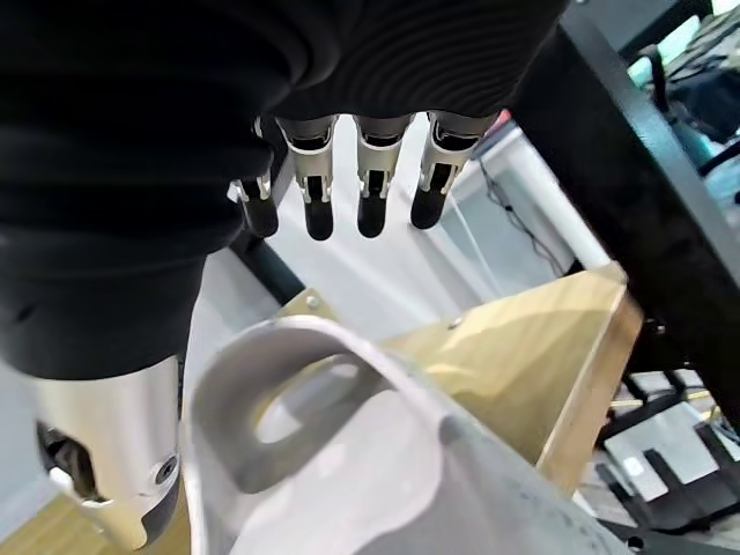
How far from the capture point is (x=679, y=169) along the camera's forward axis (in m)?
0.130

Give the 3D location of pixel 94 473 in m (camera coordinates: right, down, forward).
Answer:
(-0.050, 0.034, 0.070)

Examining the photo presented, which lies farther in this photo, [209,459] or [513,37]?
[209,459]

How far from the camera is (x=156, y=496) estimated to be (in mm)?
81

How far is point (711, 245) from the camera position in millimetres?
129

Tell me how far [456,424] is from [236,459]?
84mm

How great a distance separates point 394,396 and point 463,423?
0.037 metres

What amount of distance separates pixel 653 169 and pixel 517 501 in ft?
0.410

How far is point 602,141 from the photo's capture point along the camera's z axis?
134 mm

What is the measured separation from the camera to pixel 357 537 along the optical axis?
0.286ft

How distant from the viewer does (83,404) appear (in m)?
0.062

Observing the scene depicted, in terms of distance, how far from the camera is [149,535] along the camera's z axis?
0.087m

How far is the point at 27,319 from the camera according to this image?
2.06 inches

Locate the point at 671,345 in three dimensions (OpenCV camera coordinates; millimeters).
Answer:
(135, 21, 155)

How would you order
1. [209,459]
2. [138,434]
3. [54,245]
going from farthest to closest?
[209,459] > [138,434] > [54,245]

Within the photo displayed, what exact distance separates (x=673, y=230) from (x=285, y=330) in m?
0.146

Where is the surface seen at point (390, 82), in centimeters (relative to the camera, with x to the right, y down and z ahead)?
(0.7, -3.9, 6.8)

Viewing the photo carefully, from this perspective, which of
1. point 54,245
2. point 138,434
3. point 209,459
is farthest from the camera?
point 209,459

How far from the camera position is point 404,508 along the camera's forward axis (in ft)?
0.279

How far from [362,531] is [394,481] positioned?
0.044ft

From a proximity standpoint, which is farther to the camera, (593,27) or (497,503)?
(593,27)

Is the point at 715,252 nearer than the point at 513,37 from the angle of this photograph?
No

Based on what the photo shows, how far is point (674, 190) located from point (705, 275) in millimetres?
36
